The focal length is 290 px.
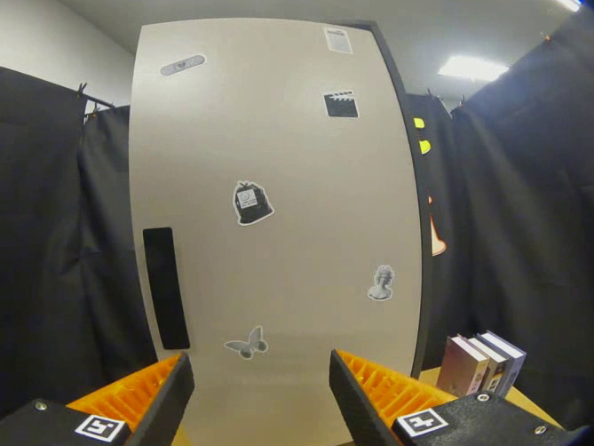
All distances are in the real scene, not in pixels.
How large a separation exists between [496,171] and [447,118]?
463 mm

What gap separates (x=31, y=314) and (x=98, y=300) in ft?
0.85

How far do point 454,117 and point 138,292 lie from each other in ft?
5.40

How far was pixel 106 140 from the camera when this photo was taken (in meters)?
0.97

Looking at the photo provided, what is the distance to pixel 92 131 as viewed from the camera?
0.95 m

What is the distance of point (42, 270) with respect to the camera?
25.84 inches

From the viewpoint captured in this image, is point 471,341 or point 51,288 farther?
point 51,288

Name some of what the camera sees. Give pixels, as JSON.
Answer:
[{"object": "dark vertical handle", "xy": [165, 288]}, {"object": "tall pale cabinet", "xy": [273, 249]}]

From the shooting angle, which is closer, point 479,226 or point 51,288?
point 51,288

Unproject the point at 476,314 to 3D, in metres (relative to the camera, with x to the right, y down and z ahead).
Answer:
(0.766, 0.419, 0.997)

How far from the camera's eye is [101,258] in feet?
2.71

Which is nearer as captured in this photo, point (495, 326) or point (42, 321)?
point (42, 321)

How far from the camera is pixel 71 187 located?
835mm

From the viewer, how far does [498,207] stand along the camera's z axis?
3.221 ft

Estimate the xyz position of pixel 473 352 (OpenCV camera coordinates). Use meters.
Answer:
(0.366, 0.288, 0.451)

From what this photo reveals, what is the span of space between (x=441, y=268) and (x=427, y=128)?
75.1 cm

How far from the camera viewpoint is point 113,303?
0.81 metres

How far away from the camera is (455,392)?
462 mm
